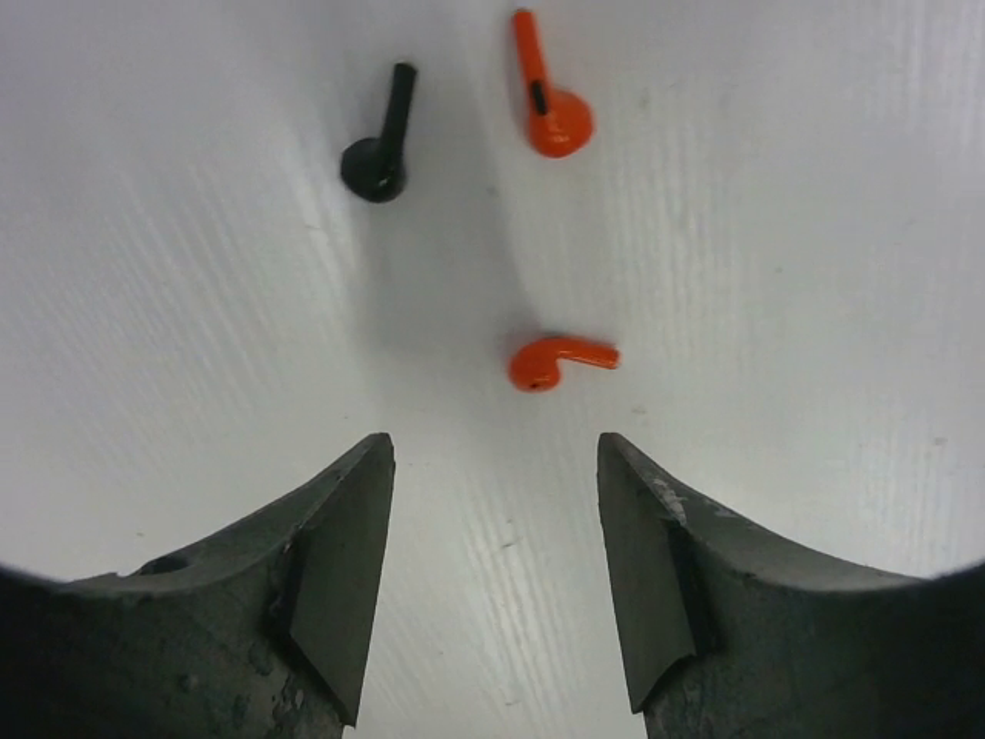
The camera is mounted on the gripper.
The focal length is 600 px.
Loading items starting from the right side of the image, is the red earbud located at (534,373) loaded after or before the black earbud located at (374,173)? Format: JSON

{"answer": "before"}

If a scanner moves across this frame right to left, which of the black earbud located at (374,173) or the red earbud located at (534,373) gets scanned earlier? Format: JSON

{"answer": "the red earbud"}

